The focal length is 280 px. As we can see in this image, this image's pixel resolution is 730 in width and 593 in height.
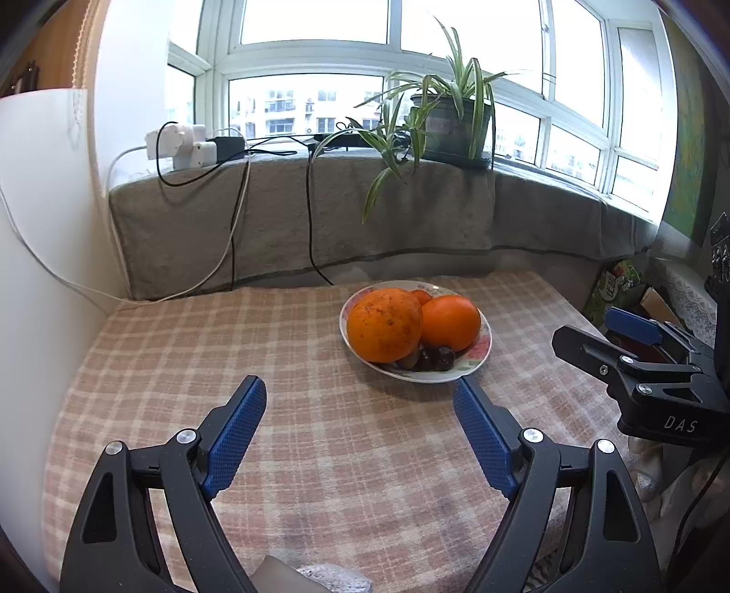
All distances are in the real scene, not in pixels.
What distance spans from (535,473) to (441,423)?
20.0 centimetres

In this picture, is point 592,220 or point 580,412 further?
point 592,220

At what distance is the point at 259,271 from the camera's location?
0.426 metres

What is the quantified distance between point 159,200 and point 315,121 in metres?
0.895

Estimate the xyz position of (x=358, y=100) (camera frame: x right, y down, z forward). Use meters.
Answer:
(-0.005, -0.841, 0.941)

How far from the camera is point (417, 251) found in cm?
46.7

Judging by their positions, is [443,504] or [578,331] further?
[443,504]

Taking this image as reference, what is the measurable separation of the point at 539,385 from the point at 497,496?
0.152 meters

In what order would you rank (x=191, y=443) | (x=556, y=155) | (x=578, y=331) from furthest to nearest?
(x=556, y=155)
(x=578, y=331)
(x=191, y=443)

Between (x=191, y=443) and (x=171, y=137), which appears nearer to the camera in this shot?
(x=191, y=443)

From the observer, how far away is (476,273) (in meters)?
0.499

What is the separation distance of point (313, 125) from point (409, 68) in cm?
47.6

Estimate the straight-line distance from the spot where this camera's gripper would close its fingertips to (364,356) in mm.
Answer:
122

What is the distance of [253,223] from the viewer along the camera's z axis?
382 millimetres

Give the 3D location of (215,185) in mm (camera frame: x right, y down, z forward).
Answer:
(-204, -166, 335)

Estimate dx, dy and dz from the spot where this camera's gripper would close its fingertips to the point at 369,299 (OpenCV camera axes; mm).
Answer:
(10, -39, 129)

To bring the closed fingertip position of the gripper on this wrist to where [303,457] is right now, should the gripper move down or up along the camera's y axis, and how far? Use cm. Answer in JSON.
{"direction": "down", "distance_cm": 9.6}

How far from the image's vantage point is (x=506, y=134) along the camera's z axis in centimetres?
110.7

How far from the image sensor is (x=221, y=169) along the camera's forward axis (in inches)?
12.83

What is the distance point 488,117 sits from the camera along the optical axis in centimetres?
34.0

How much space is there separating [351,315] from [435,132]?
0.340 metres

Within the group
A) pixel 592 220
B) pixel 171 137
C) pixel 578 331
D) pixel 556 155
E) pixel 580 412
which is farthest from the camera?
pixel 556 155

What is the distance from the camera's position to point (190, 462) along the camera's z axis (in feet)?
0.202

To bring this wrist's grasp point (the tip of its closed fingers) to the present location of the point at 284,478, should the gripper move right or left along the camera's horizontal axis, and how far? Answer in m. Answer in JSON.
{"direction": "left", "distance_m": 0.060}

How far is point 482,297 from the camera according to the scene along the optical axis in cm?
42.9

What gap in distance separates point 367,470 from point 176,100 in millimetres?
1070

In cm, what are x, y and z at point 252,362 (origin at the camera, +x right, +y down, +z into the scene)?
(-12.1, 6.8, 29.7)
